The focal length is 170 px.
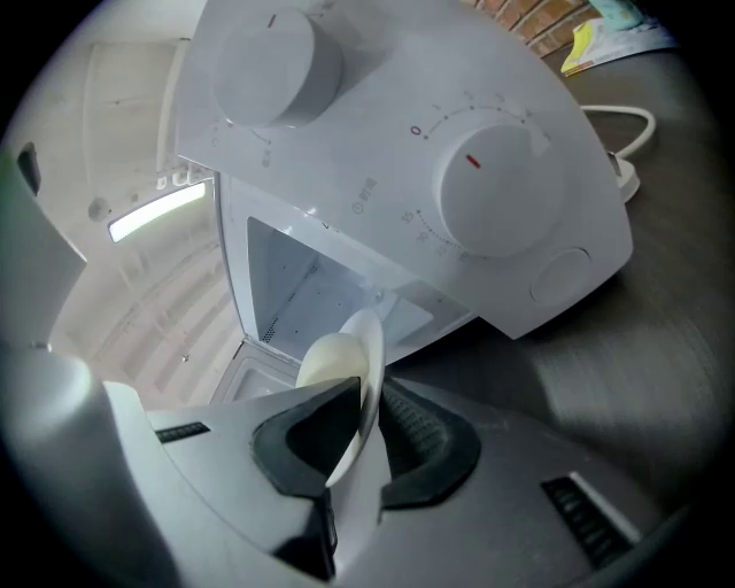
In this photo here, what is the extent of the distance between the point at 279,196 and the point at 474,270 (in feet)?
0.30

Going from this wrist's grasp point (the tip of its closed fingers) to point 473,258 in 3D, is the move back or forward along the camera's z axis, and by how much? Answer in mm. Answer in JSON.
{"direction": "back", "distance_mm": 40}

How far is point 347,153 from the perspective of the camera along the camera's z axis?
48 mm

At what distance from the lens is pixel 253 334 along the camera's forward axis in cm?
28.7

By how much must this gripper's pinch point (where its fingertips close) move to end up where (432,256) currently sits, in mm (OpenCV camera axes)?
(33, -68, -36)

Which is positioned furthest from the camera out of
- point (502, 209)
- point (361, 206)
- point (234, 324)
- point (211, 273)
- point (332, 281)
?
point (234, 324)

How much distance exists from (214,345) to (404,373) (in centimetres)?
564.4

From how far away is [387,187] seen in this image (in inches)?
2.16

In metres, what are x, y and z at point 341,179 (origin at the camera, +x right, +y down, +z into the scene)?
(-0.010, -0.041, 0.056)

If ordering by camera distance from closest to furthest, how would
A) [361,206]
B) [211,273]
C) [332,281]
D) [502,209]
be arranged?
1. [502,209]
2. [361,206]
3. [332,281]
4. [211,273]

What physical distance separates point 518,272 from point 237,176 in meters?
0.14

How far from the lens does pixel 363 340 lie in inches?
5.17

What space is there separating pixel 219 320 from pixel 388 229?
534.0 centimetres

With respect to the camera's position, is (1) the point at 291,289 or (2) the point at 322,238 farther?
(1) the point at 291,289

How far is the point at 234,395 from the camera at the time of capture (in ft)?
0.80

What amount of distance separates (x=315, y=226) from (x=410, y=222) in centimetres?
7.2

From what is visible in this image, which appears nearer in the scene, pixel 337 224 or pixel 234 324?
pixel 337 224

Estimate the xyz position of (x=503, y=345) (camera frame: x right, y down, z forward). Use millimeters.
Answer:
(105, 42, 114)

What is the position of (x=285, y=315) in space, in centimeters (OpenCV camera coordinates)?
(-18.9, 5.1, 36.1)

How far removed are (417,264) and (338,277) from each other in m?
0.43

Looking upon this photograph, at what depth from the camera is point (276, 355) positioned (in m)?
0.31

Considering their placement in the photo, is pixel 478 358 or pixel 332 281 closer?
pixel 478 358

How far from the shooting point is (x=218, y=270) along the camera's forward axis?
306.7cm

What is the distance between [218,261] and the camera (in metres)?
2.96

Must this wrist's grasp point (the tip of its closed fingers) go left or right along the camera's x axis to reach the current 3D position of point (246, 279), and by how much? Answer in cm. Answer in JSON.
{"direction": "left", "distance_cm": 13.1}

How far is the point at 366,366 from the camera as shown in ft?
0.38

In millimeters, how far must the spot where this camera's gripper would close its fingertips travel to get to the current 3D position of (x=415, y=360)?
122
